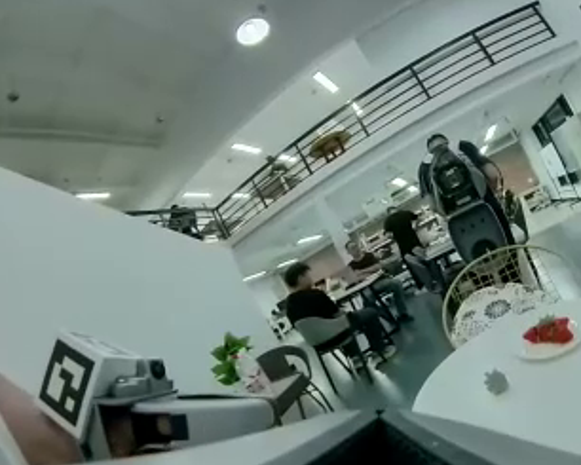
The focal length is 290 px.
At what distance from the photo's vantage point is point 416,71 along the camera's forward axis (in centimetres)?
447.2

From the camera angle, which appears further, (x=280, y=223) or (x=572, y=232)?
(x=280, y=223)

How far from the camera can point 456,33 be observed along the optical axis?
4.035 metres

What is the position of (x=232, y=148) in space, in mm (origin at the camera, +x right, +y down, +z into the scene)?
(-1275, -1787, 6459)

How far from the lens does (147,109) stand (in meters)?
5.636

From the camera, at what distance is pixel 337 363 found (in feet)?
10.254

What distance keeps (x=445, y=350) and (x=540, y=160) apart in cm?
545.5

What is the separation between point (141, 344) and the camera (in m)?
2.406

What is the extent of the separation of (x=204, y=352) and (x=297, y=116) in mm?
4627

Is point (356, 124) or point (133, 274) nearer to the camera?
point (133, 274)

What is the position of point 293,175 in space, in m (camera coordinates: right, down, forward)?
(0.037, -1.138, 5.927)

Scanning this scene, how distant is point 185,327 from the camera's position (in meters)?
2.966

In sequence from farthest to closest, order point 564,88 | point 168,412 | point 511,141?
point 511,141 → point 564,88 → point 168,412

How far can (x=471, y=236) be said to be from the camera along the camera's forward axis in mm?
1478

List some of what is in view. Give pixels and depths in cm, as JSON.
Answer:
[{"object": "plate", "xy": [547, 350], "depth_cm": 33.3}]

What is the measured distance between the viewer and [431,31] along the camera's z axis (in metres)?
4.238

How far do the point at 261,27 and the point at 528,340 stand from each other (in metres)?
5.336

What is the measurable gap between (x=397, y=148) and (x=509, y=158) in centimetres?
267.1
